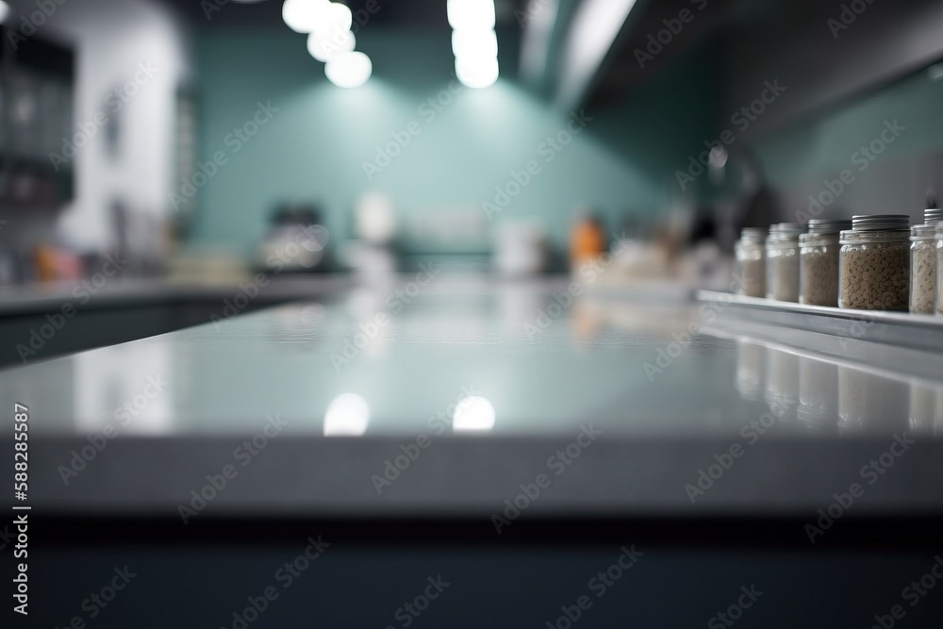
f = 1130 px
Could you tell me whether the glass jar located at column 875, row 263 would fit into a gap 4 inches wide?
Yes.

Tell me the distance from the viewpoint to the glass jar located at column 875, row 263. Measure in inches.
Roughly 46.4 inches.

